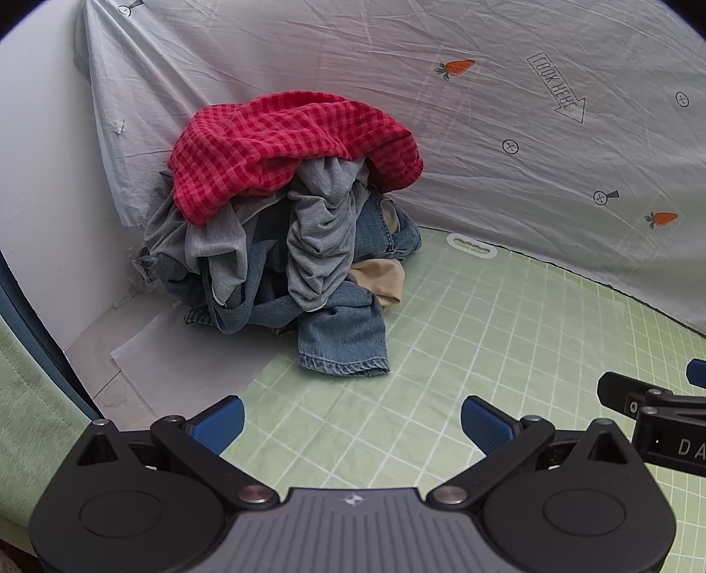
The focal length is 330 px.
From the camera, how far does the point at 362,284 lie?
1.466 ft

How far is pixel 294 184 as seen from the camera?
362 millimetres

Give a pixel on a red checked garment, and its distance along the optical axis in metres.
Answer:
[283,150], 0.298 metres

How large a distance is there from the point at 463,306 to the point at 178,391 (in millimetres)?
401

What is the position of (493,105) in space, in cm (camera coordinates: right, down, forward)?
(24.8, -37.6, 45.1)

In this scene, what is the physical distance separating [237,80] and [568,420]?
28.02 inches

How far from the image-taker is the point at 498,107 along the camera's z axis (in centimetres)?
44.9

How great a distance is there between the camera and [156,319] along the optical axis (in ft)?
1.441

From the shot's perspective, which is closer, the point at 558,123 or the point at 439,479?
the point at 439,479

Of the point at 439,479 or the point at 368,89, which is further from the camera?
the point at 368,89

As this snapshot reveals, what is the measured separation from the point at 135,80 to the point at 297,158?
0.303 meters

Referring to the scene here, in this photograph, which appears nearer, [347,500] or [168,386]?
[347,500]

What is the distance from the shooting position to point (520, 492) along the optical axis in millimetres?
56

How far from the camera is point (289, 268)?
0.362 metres

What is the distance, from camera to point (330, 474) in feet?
0.967

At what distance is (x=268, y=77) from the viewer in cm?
46.5

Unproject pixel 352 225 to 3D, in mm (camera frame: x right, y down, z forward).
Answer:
(0, -118, 401)

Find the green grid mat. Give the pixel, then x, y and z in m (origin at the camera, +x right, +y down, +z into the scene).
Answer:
(486, 353), at (0.171, 0.043, 0.400)

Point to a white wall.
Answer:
(35,176)

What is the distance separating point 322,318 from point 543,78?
545 mm
